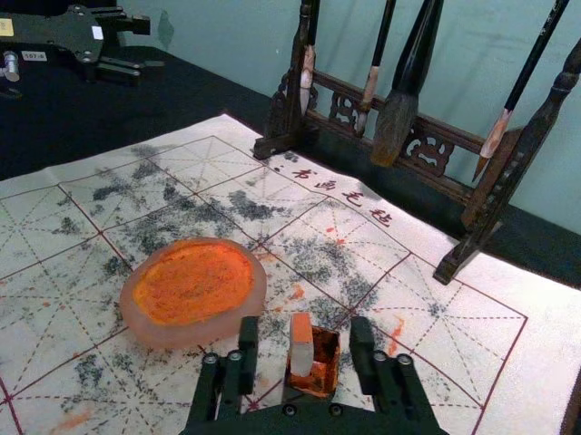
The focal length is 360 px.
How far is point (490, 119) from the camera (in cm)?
39.1
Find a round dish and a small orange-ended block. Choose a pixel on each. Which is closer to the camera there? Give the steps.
Round dish: at (162, 338), depth ≈ 23.1 cm
Small orange-ended block: at (300, 345), depth ≈ 14.7 cm
Comparison: 14.7 < 23.1
Closer: small orange-ended block
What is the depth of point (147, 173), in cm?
39.6
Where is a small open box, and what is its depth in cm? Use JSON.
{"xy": [326, 372], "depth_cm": 20.9}
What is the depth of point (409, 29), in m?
0.42
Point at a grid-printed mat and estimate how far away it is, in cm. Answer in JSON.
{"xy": [487, 323], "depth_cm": 27.0}
